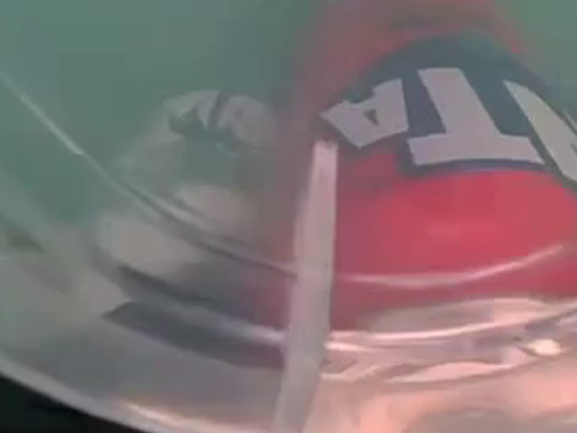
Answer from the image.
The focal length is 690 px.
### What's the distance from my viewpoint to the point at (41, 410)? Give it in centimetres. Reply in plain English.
From the viewpoint of this photo, the point at (41, 410) is 6.5 centimetres away.

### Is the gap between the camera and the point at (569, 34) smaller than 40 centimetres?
yes

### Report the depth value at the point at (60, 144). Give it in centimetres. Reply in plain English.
Seen from the camera, the point at (60, 144) lies at a depth of 20.8 centimetres.

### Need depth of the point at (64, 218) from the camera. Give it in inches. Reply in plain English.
The estimated depth of the point at (64, 218) from the camera is 8.6 inches.

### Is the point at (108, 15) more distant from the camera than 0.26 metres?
no

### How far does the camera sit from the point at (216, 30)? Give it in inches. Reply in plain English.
The estimated depth of the point at (216, 30) from the camera is 7.2 inches.

